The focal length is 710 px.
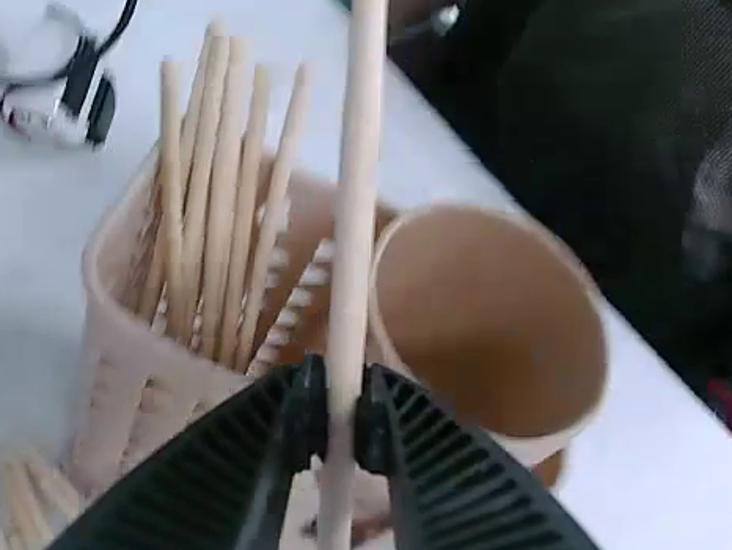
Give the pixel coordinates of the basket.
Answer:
(128, 359)

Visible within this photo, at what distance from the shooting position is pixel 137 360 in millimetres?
200

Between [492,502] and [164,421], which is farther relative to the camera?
[164,421]

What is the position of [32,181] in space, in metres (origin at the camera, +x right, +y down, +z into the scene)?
(-0.172, -0.048, 0.366)

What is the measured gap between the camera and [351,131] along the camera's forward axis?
0.136 metres

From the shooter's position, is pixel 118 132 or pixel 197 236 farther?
pixel 118 132

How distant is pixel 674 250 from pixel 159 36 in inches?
18.61

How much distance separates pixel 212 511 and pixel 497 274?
16.6 cm

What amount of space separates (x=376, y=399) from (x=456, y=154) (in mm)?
405

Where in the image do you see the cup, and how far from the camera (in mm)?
[489,318], 257 mm

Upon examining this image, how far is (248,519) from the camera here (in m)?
0.094

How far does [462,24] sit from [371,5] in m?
0.646

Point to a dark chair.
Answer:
[669,121]

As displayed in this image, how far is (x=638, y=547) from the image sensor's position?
398 mm

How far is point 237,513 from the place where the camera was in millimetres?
95

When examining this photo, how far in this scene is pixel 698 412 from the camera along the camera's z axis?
468mm

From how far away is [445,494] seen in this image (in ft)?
0.323

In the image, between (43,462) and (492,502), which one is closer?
(492,502)

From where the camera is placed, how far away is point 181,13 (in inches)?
18.37

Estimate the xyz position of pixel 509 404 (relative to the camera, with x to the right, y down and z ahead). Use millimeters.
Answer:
(51, 46, 250)
